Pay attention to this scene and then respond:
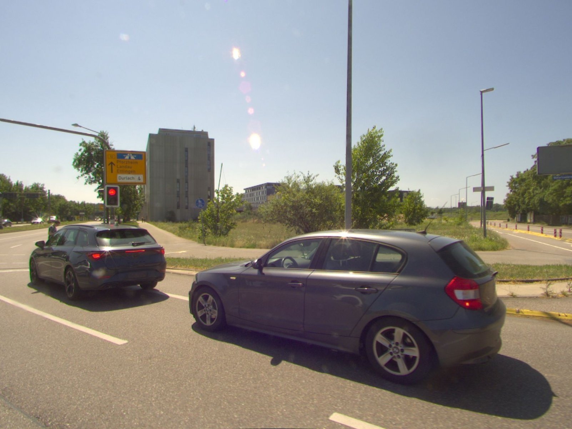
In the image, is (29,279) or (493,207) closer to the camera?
(29,279)

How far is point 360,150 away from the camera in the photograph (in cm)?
1871

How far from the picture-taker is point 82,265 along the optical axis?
21.1 feet

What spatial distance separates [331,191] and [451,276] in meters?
15.4

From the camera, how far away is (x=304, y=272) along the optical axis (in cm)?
401

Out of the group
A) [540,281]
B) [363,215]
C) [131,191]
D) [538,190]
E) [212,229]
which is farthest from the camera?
[538,190]

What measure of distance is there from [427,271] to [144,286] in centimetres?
640

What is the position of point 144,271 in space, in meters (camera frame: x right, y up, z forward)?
(-2.78, -1.07, 6.82)

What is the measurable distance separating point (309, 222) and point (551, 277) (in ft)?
37.5

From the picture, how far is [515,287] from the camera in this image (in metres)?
8.40

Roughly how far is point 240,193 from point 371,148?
30.2ft

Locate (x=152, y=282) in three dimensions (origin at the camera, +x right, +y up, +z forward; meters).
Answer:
(-2.72, -1.33, 7.04)

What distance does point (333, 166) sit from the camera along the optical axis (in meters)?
18.9

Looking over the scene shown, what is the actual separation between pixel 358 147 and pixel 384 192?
305 centimetres

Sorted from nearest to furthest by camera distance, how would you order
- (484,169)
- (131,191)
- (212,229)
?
(484,169) → (212,229) → (131,191)

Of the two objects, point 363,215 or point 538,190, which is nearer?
point 363,215

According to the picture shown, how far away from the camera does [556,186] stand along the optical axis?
185ft

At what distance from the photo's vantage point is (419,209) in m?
49.1

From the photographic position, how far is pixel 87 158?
120 feet

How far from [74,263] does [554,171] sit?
54.5ft

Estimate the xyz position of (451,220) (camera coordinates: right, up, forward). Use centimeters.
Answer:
(2785, -101, 6010)

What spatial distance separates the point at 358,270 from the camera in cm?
443

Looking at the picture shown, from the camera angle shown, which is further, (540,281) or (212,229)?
(212,229)
